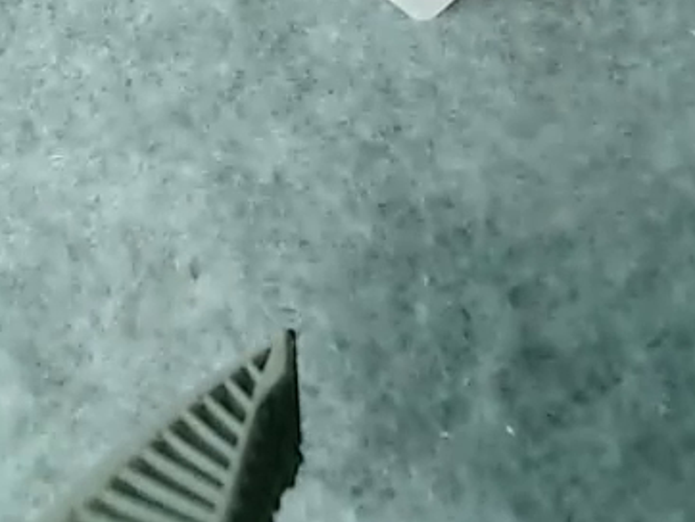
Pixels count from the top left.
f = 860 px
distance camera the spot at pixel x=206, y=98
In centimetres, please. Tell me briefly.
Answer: It's about 15.5 cm away.
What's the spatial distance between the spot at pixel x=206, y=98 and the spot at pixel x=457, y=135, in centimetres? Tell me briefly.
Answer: That's roughly 4.7 cm.
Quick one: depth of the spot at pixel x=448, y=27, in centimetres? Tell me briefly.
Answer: 14.1 cm from the camera.
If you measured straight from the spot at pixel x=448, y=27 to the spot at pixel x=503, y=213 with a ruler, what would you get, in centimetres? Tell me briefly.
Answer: 3.3 cm or so.
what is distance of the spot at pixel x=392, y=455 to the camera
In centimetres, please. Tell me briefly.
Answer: Around 13.9 cm.
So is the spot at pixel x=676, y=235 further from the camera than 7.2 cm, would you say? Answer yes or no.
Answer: Yes.
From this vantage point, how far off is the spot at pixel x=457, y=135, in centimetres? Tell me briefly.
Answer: I'd estimate 13.9 cm.
